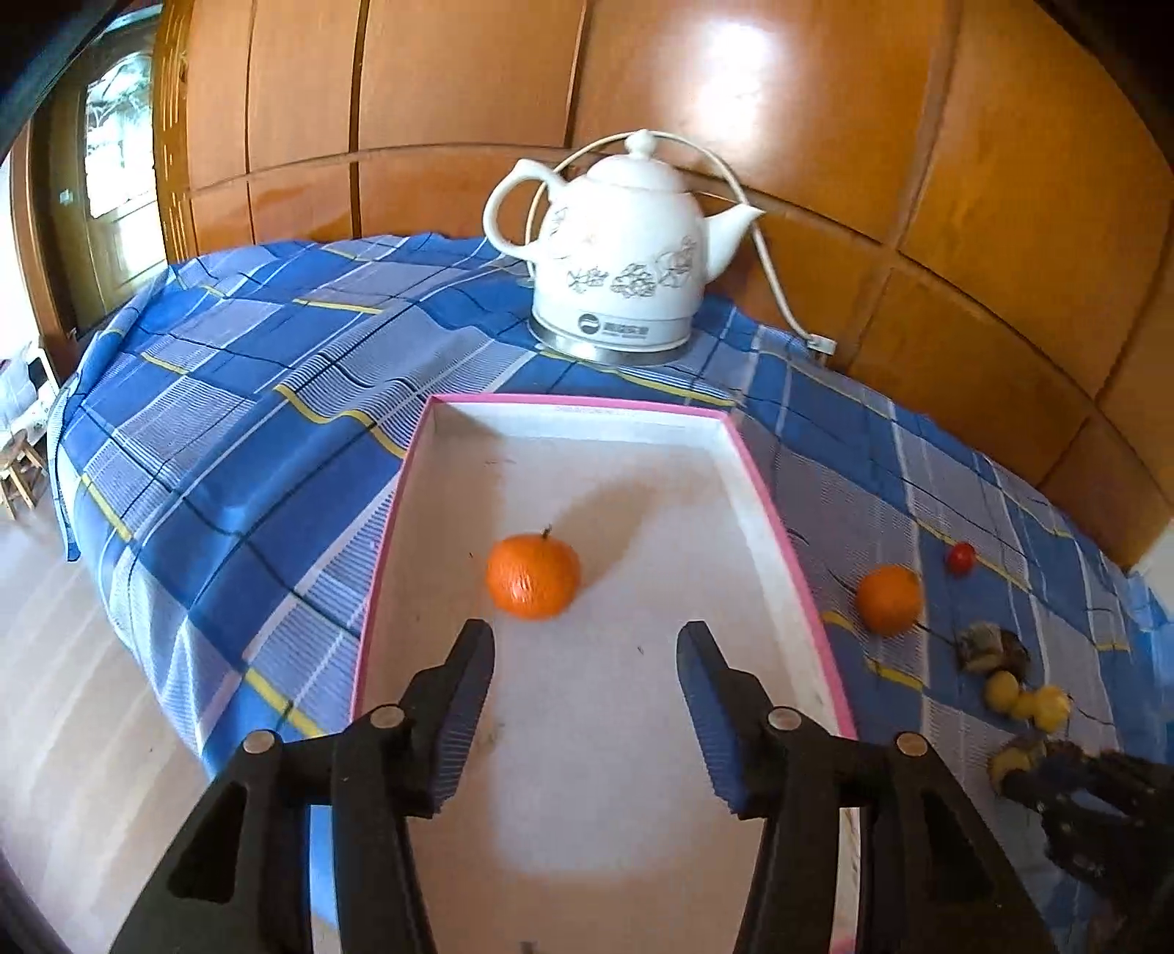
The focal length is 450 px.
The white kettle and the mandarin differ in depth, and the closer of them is the mandarin.
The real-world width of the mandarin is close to thirty-nine millimetres.
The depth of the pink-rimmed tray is two hundred thirty-six millimetres.
